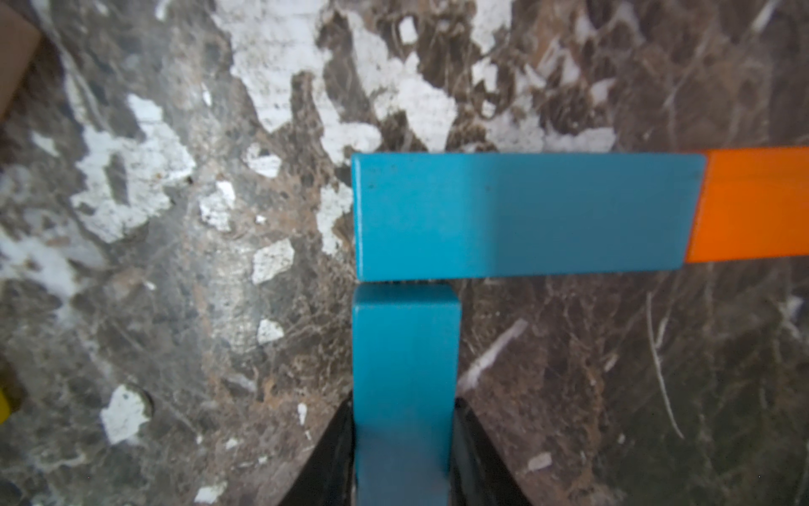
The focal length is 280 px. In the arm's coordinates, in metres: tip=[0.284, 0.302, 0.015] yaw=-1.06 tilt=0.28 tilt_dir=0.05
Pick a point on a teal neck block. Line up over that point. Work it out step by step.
Teal neck block: at (521, 215)
Going straight down, the gripper lands at: (403, 415)
Error right in the image: about 0.028 m
Error up in the image: about 0.064 m
Image right, in the arm's axes = (cos(yaw), sin(yaw)) = (cos(-1.06), sin(-1.06)) = (0.489, -0.872)
Image up, in the arm's axes = (-sin(yaw), cos(yaw)) = (0.872, 0.489)
Move = error right * image right + error up * image up = 0.028 * (0.489, -0.872) + 0.064 * (0.872, 0.489) = (0.070, 0.007) m
New position = tip + move = (0.284, 0.302) + (0.070, 0.007) = (0.354, 0.309) m
Length of the move = sqrt(0.070^2 + 0.007^2) = 0.070 m
Lined up to begin with (within 0.02 m)? 0.070 >= 0.02, so no
